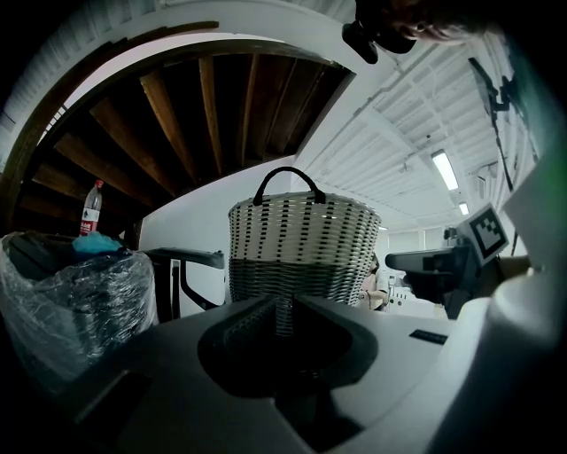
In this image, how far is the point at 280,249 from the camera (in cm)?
24.4

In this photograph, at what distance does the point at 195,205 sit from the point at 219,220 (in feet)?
1.120

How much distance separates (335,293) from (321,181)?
2.789 m

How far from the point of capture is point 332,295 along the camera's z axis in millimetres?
242

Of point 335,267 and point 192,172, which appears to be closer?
point 335,267

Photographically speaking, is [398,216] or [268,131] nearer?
[268,131]

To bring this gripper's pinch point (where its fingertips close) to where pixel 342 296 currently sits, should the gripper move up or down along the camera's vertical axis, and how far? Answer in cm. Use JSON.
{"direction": "down", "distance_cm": 9.2}

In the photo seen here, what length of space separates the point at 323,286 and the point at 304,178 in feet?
0.687

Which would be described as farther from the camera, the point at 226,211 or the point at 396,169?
the point at 396,169

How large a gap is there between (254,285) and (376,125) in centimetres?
194.2

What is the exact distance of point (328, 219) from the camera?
0.768 ft

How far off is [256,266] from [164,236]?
1644 millimetres

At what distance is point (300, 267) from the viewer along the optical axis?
0.234 metres

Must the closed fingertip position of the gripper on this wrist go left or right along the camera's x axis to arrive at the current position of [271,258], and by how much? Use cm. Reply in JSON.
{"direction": "left", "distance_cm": 2.8}

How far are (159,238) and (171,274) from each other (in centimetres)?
79.7

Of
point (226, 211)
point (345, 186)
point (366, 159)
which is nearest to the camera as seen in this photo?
point (226, 211)

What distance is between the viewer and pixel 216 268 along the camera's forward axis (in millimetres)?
974

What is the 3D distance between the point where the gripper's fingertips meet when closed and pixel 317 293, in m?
0.155

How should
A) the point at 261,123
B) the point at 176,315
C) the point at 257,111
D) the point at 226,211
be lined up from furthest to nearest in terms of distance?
the point at 226,211 → the point at 261,123 → the point at 257,111 → the point at 176,315

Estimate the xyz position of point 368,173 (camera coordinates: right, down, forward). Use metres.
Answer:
(1.588, -1.016, 2.128)

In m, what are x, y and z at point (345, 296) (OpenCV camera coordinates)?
(0.139, 0.149, 0.258)

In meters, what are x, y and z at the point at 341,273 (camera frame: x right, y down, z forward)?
(0.118, 0.090, 0.246)

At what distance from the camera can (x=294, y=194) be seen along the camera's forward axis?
24.4cm

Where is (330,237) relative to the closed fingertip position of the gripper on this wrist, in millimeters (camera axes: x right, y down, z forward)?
(79, -37, 126)

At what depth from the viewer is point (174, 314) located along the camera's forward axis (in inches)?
28.38

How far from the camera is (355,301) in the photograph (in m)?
0.288

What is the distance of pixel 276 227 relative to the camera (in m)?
0.250
